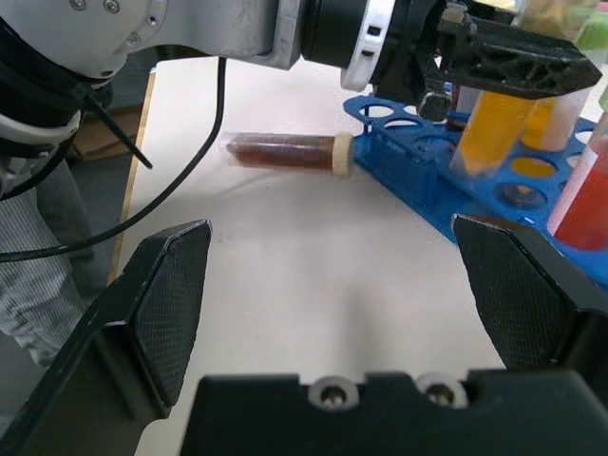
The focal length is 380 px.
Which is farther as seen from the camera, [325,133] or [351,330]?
[325,133]

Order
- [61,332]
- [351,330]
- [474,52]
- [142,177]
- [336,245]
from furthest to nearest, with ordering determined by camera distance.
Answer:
[61,332]
[142,177]
[336,245]
[351,330]
[474,52]

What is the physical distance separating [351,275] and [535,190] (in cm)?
11.3

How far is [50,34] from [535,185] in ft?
0.807

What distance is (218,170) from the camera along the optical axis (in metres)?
0.324

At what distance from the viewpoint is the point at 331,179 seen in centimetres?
30.2

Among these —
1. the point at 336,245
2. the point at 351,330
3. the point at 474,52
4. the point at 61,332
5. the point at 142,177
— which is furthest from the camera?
the point at 61,332

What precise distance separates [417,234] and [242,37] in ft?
0.524

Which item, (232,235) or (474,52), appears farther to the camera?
(232,235)

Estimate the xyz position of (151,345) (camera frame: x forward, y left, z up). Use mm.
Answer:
(66, 26, -21)

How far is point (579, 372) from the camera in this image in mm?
61

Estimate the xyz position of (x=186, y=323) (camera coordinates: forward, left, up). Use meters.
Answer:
(0.082, 0.025, -0.021)

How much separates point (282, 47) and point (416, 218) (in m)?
0.151

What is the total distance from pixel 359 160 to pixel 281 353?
0.587ft

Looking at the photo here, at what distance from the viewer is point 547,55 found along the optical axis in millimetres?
158

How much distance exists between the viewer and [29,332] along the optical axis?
74.5 centimetres

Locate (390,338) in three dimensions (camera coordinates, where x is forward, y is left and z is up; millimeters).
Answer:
(189, -46, -56)

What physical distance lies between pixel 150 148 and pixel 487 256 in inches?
13.51

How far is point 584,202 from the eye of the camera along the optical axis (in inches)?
6.42

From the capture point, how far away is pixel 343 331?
19.5cm

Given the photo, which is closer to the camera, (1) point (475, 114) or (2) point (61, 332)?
(1) point (475, 114)

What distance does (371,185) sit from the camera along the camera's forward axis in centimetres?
29.1

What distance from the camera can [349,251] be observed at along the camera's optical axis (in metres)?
0.239
